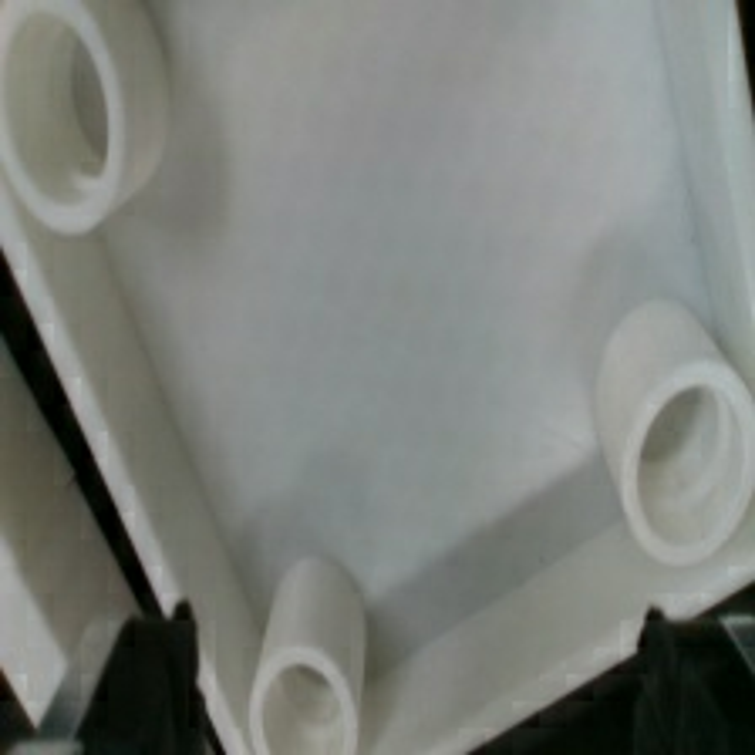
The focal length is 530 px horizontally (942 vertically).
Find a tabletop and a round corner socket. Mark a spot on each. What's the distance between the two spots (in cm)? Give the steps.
Tabletop: pixel (406, 305), depth: about 16.2 cm
Round corner socket: pixel (311, 642), depth: about 16.9 cm
Difference across the image: about 6.7 cm
Depth difference = 16.9 - 16.2 = 0.7 cm
Total distance = sqrt(difference across the image^2 + depth difference^2) = sqrt(6.7^2 + 0.7^2) = 6.7 cm
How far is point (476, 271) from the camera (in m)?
0.158
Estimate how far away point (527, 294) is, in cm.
15.9
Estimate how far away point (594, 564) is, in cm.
17.2
